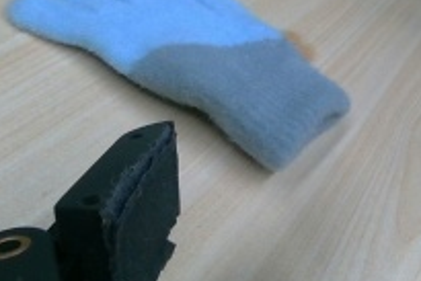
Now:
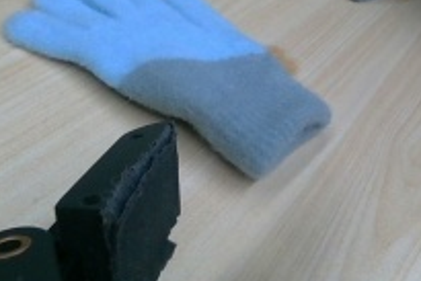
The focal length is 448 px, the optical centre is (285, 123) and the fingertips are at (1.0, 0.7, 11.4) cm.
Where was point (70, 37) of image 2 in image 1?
[78, 21]
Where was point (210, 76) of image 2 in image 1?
[225, 63]
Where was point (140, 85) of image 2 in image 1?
[152, 71]
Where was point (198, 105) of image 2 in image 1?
[213, 93]
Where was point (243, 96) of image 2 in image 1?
[260, 84]
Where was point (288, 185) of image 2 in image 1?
[307, 177]
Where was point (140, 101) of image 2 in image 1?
[152, 89]
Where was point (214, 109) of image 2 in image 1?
[231, 98]
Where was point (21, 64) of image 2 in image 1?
[26, 49]
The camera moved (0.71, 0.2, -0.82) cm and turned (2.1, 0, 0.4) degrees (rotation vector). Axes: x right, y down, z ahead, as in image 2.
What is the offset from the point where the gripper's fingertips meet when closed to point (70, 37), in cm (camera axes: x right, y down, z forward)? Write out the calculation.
In image 1: (78, 21)
Lens distortion: small
Without the rotation = (78, 21) rotated by (-2.1, 0, -0.4) degrees = (79, 40)
Shift in x = 79 − 70 = 9 px, too small to triangulate
Estimated depth ≈ 17.9 cm
Right of the camera = (x − centre x) × depth ÷ focal length = (70 − 285) × 17.9 ÷ 448 = -8.6 cm
Down from the camera = (y − centre y) × depth ÷ focal length = (37 − 123) × 17.9 ÷ 448 = -3.4 cm
Offset = (right, down, depth) − fingertips = (-8.6, -3.4, 17.9) − (1.0, 0.7, 11.4) = (-9.6, -4.1, 6.5) cm
If I closed now, would that point be between the fingertips? no
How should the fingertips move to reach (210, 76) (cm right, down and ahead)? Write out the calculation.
In image 1: (225, 63)
Lens distortion: small
Without the rotation = (225, 63) rotated by (-2.1, 0, -0.4) degrees = (225, 80)
Shift in x = 225 − 210 = 15 px
Pixels from centre = 225 − 285 = -60 px
Depth = (focal length × move right − pixels from centre × move ahead) ÷ shift = (448 × 0.71 − (-60) × (-0.82)) ÷ 15 = (318.08 − 49.2) ÷ 15 = 268.88 ÷ 15 = 17.9 cm
Right of the camera = (x − centre x) × depth ÷ focal length = (210 − 285) × 17.9 ÷ 448 = -3.0 cm
Down from the camera = (y − centre y) × depth ÷ focal length = (76 − 123) × 17.9 ÷ 448 = -1.9 cm
Offset = (right, down, depth) − fingertips = (-3.0, -1.9, 17.9) − (1.0, 0.7, 11.4) = (-4.0, -2.6, 6.5) cm
If I closed now, would that point be between the fingertips? no
